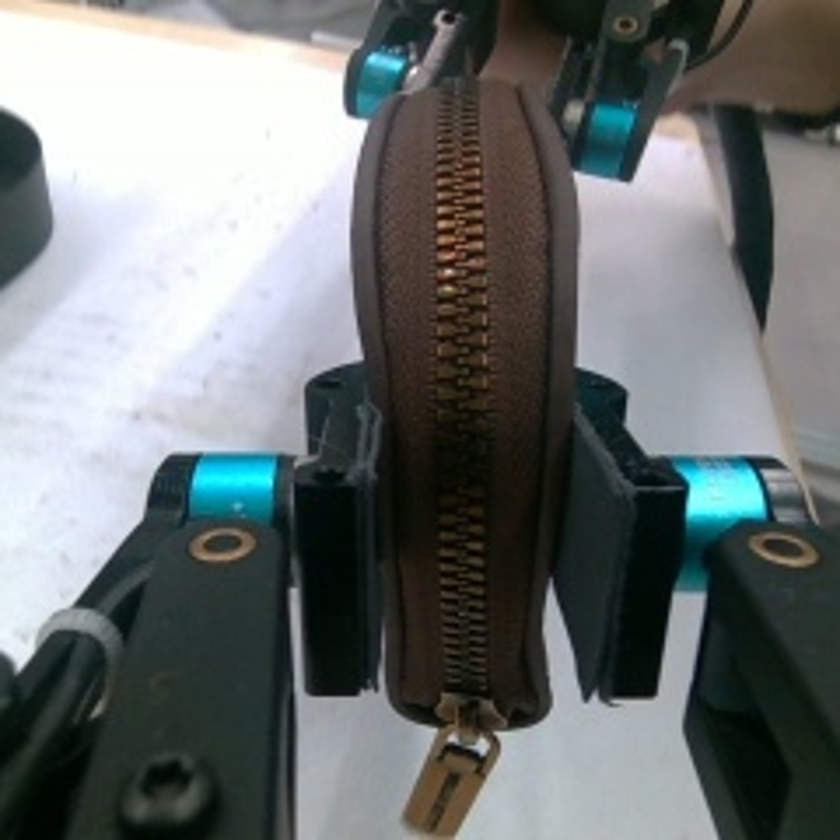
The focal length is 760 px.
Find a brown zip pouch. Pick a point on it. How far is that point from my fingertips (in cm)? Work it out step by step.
Where the fingertips would meet: pixel (456, 470), depth ~ 11.4 cm
Brown zip pouch: pixel (467, 197), depth ~ 8.7 cm
Ahead = object depth - fingertip depth = 8.7 - 11.4 = -2.7 cm
Right of the fingertips ~ -0.1 cm
Down from the fingertips ~ -3.3 cm
Total distance = sqrt(ahead**2 + right**2 + down**2) = sqrt((-2.7)**2 + (-0.1)**2 + (-3.3)**2) = 4.3 cm
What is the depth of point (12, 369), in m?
0.24
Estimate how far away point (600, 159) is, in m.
0.17
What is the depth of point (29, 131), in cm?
30.9
